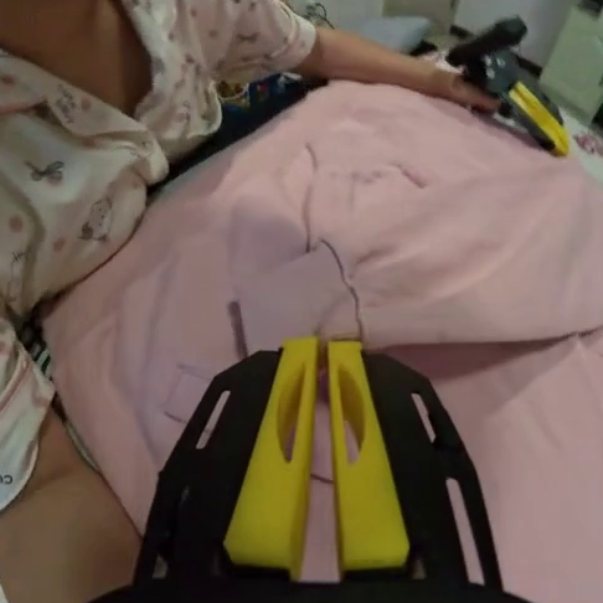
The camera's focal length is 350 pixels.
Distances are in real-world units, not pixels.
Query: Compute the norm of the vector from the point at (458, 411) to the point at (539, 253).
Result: about 9 inches
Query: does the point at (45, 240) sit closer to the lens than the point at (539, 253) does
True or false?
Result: true
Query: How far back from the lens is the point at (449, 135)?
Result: about 19 inches
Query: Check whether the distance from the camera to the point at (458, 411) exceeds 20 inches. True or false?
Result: false
